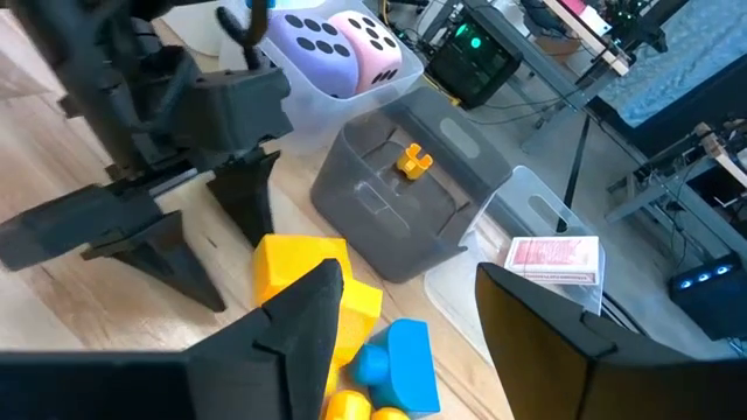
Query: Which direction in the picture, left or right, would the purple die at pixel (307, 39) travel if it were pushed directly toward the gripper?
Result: right
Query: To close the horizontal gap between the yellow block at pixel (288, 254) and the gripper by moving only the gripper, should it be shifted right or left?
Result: left
